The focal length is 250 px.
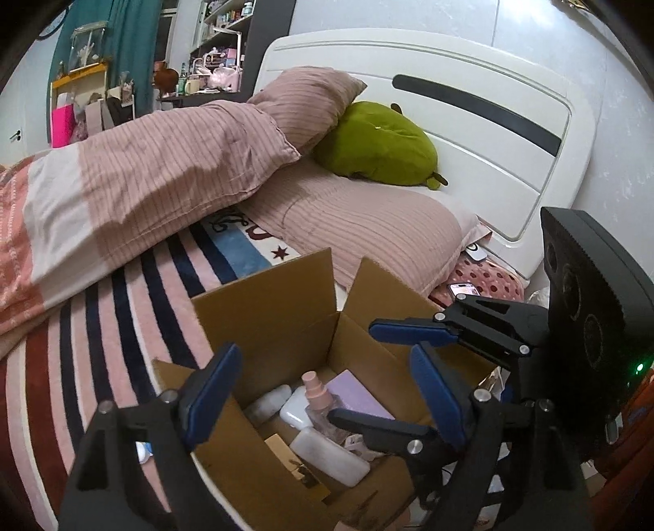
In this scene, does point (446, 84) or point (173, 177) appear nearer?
point (173, 177)

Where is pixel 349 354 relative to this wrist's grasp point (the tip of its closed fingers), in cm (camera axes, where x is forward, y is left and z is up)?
(13.9, -2.7, -5.2)

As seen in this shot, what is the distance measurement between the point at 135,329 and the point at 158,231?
18.2 centimetres

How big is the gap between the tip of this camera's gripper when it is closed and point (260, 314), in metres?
0.084

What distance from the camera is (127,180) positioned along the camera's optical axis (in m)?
0.322

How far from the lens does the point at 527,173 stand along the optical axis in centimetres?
42.8

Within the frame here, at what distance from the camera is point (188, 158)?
1.223 ft

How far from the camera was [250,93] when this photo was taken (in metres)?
1.088

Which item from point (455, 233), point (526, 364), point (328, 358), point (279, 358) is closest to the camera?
point (526, 364)

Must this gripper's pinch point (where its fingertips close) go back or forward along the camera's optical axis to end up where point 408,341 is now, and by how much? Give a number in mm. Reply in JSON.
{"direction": "forward", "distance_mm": 28}

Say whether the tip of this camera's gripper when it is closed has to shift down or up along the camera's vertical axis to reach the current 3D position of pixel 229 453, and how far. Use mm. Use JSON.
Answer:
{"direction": "down", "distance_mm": 67}

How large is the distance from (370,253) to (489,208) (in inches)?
15.97

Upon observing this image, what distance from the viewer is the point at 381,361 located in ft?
0.776

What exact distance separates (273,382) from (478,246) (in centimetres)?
57.9

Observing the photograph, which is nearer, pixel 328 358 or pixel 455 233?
pixel 328 358

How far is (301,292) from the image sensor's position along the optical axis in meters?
0.217

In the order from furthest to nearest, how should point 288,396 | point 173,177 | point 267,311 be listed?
1. point 173,177
2. point 288,396
3. point 267,311

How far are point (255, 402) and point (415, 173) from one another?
575 millimetres

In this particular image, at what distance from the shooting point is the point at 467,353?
0.160m

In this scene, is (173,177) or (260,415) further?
(173,177)

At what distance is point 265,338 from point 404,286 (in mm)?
124

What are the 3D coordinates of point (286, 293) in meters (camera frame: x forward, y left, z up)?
(0.207, 0.033, -0.014)

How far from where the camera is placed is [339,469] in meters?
0.197

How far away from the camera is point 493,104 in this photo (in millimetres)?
419

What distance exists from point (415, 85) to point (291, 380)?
80.1cm

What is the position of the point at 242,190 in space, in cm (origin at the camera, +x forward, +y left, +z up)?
(46.3, 16.7, 17.2)

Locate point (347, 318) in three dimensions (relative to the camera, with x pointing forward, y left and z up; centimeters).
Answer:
(25.0, -2.1, -4.2)
